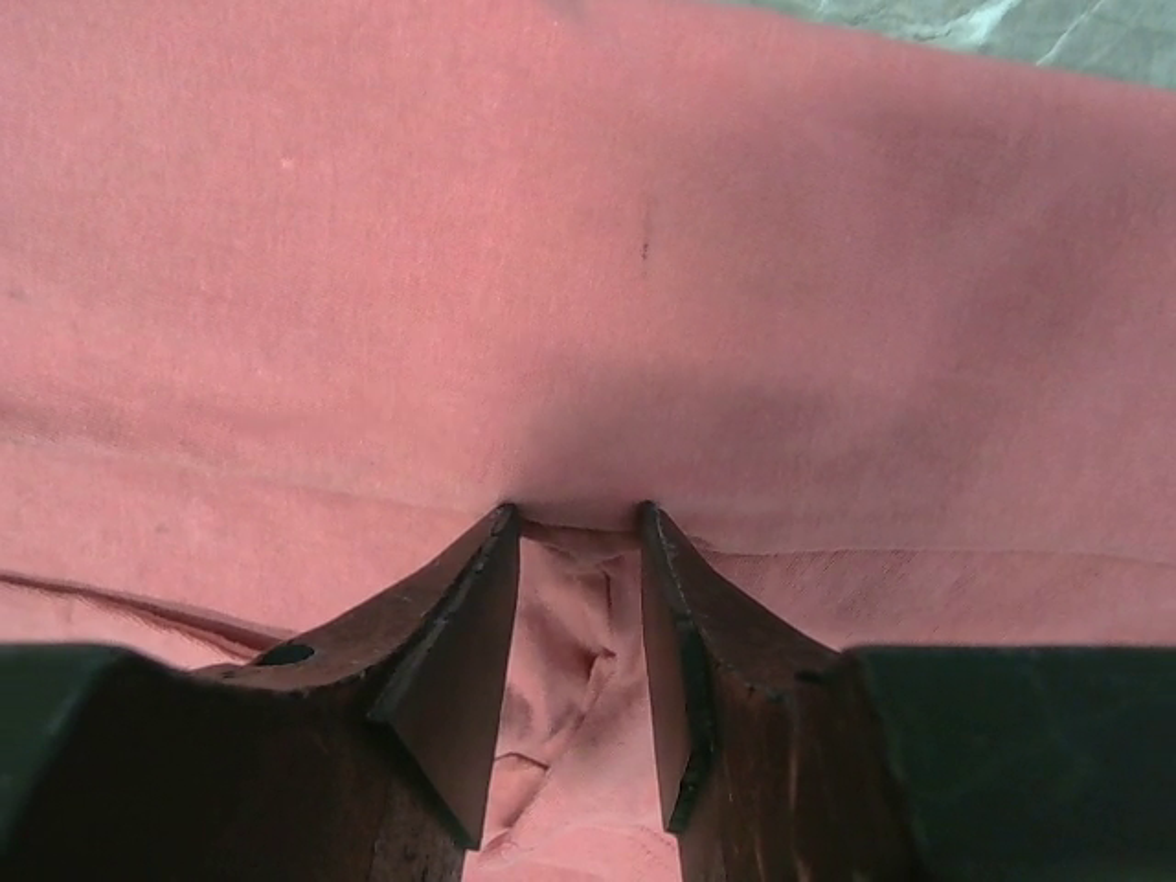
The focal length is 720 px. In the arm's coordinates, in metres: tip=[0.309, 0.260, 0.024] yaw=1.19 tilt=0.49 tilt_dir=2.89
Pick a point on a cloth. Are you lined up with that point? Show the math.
Cloth: at (364, 271)
Going straight down, the gripper lands at: (580, 514)
Error right in the picture ~ -0.042 m
Error up in the picture ~ 0.051 m
Picture right, in the arm's axes = (cos(yaw), sin(yaw)) = (cos(1.19), sin(1.19)) = (0.372, 0.928)
Picture up, in the arm's axes = (-sin(yaw), cos(yaw)) = (-0.928, 0.372)
Move = error right * picture right + error up * picture up = -0.042 * (0.372, 0.928) + 0.051 * (-0.928, 0.372) = (-0.063, -0.020) m
Target = tip + move = (0.309, 0.260) + (-0.063, -0.020) = (0.246, 0.240) m
Distance to move = sqrt((-0.063)**2 + (-0.020)**2) = 0.066 m
Lined up (within 0.02 m)? 0.066 >= 0.02, so no
